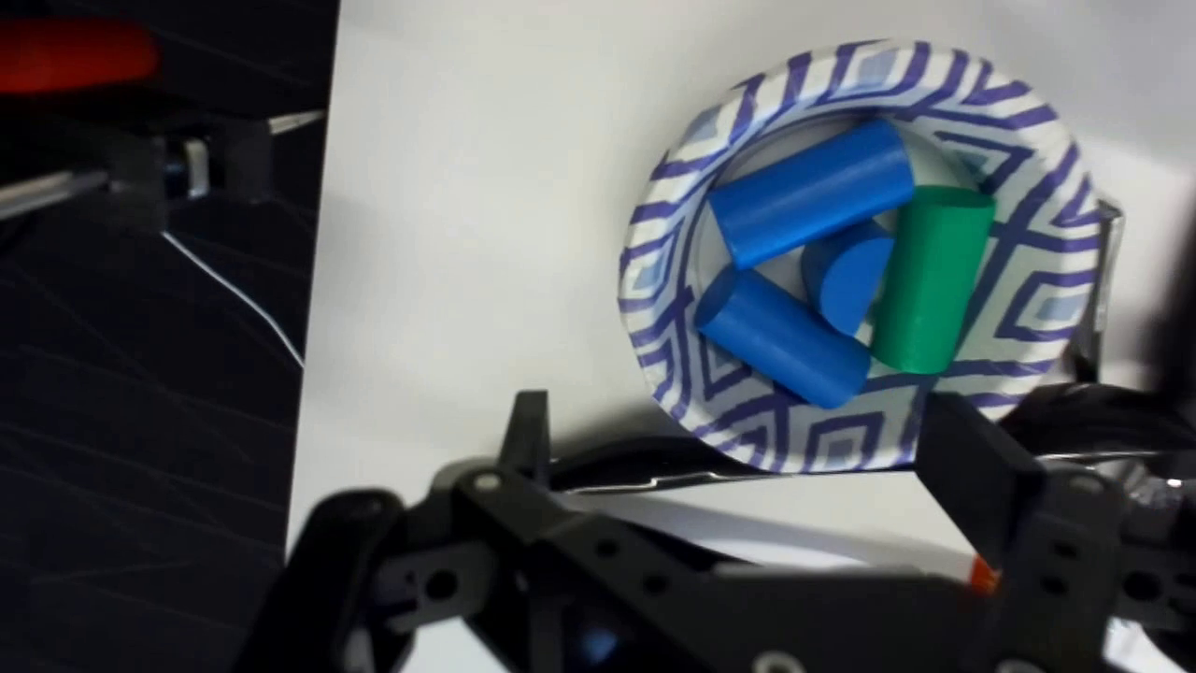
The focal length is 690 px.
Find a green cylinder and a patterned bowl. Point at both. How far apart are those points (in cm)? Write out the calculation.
Green cylinder: at (935, 279), depth ≈ 23.3 cm
Patterned bowl: at (1046, 303), depth ≈ 22.9 cm
Gap across the image ≈ 3.5 cm
Depth gap = 23.3 − 22.9 = 0.4 cm
Distance = √(gap across the image² + depth gap²) = √(3.5² + 0.4²) = 3.5 cm
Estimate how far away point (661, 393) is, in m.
0.23
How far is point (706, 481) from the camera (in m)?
0.27
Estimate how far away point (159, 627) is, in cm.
140.6
